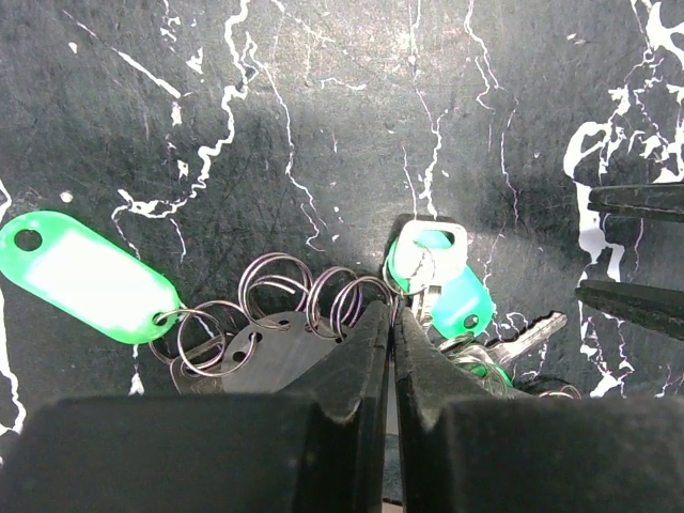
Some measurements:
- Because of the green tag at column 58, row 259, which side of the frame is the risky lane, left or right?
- left
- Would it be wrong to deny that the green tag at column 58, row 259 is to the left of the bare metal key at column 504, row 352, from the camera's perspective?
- yes
